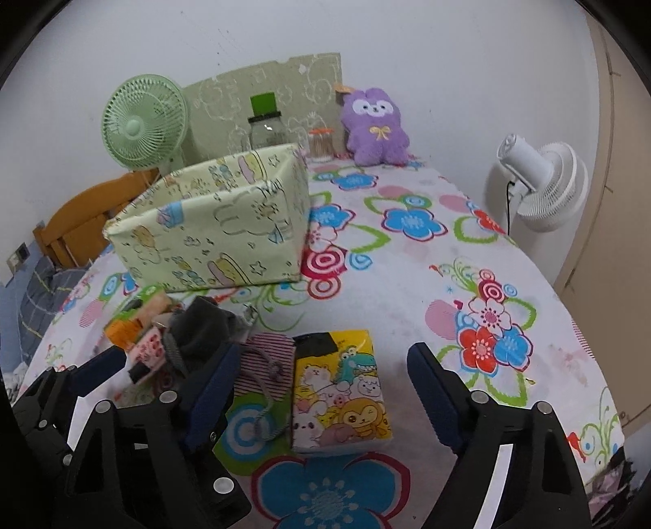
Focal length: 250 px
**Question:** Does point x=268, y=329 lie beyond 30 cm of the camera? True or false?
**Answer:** False

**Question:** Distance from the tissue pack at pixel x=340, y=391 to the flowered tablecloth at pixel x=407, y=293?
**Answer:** Approximately 11.1 cm

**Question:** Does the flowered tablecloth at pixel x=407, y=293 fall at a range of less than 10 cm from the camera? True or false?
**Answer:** False

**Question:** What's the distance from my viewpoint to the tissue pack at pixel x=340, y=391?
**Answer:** Approximately 12.1 cm

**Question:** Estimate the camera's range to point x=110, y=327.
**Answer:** Approximately 15.6 cm

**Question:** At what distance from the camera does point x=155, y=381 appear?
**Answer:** Approximately 15.8 cm

